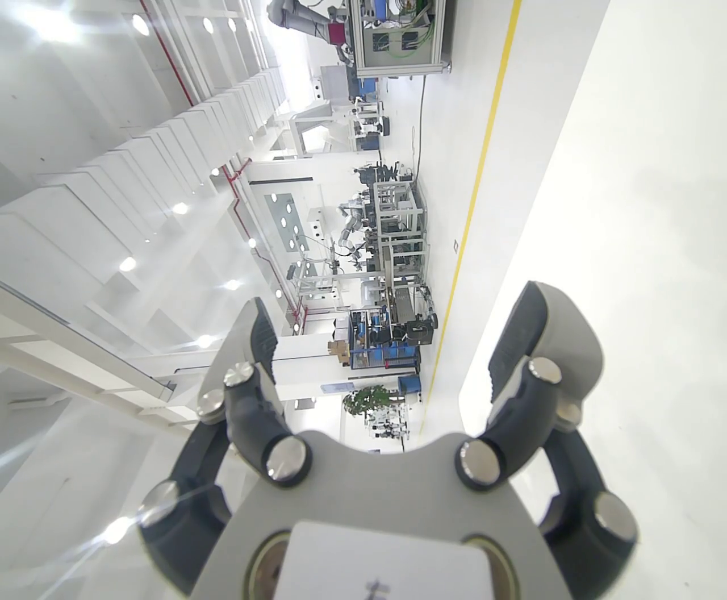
Compute the depth of the surface at <159, 320> in camera coordinates. Round it.
Answer:
Its depth is about 16 feet.
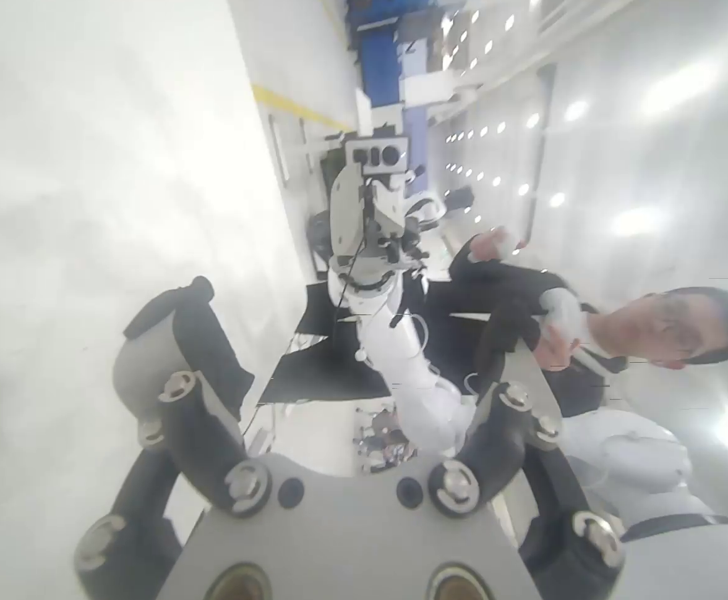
Compute the depth of the surface at <314, 97> in camera coordinates. Round it.
Answer:
Its depth is about 9 feet.
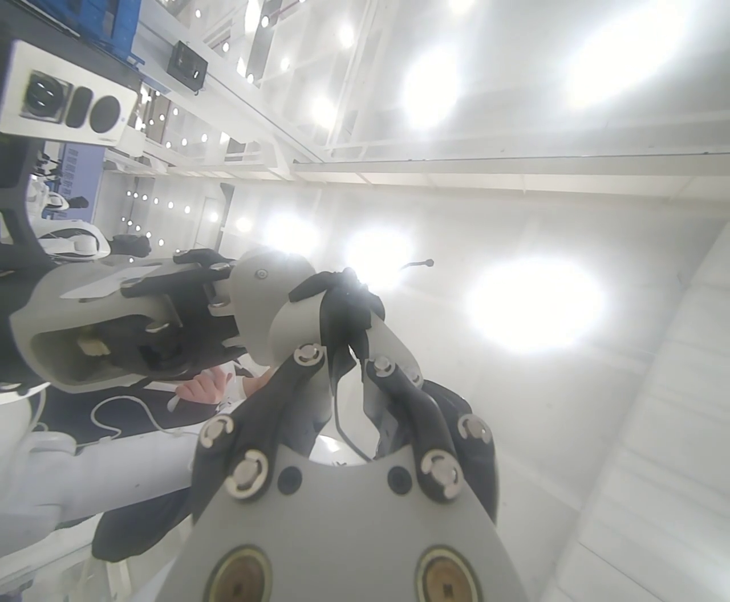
Compute the depth of the surface at <568, 302> in camera coordinates. Round it.
Answer:
Its depth is about 13 feet.
